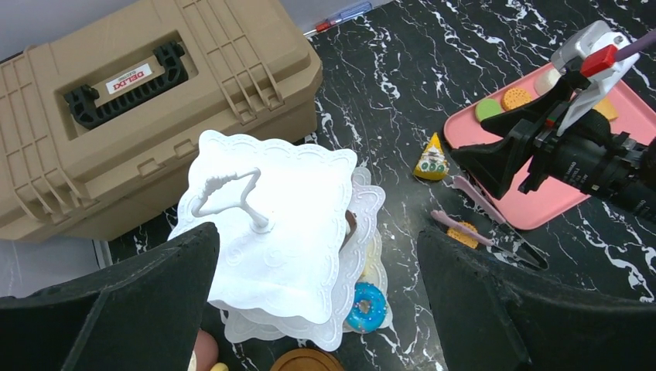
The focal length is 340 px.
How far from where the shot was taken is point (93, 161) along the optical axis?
14.79 inches

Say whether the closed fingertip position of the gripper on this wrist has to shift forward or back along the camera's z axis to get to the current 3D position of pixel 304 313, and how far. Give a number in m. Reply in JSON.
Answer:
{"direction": "forward", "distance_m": 0.110}

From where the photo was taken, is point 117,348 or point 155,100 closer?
point 117,348

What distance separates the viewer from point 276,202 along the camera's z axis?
0.292m

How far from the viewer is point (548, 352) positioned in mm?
64

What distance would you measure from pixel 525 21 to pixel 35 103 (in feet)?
2.593

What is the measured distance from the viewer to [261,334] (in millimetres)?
486

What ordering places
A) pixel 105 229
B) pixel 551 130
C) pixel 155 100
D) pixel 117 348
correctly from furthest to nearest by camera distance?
1. pixel 105 229
2. pixel 155 100
3. pixel 551 130
4. pixel 117 348

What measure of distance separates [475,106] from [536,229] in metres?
0.223

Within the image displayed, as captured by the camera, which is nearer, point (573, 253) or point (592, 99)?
point (592, 99)

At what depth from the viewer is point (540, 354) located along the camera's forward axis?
66mm

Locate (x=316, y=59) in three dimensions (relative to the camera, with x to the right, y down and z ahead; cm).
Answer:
(-0.6, -16.0, 41.5)

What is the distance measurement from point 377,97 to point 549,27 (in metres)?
0.348

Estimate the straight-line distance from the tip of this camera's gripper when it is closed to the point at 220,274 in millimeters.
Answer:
159

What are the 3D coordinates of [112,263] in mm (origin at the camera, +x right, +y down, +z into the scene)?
(-354, 126, 560)

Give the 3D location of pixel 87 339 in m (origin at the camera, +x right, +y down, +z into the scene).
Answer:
(-0.047, 0.030, 0.066)

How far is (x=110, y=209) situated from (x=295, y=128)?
0.955 ft

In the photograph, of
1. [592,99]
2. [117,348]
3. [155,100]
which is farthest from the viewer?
[155,100]

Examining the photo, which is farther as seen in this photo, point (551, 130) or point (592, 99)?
point (551, 130)

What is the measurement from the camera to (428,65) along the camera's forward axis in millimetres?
613

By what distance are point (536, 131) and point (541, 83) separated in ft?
1.175

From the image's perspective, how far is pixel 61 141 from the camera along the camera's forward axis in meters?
0.380

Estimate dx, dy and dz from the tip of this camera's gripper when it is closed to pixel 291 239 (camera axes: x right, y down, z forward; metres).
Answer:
(-0.024, 0.025, 0.134)

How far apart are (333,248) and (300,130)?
31.9 cm

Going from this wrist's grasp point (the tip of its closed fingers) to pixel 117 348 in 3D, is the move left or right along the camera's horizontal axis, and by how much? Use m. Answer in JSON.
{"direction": "left", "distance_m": 0.045}

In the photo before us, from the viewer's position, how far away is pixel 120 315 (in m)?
0.077

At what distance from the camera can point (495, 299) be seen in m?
0.083
